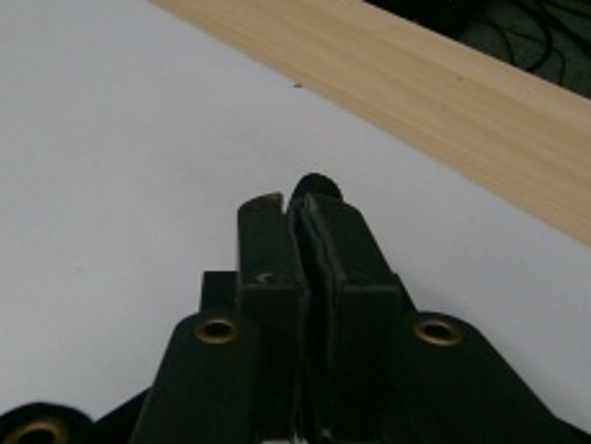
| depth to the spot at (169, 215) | 217 mm |
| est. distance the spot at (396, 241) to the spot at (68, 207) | 129 mm |
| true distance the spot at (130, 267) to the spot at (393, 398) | 150 mm |
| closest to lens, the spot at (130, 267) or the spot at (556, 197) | the spot at (130, 267) |
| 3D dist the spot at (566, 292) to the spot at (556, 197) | 64 mm |
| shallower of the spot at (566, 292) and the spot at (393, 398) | the spot at (393, 398) |
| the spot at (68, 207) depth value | 220 mm |
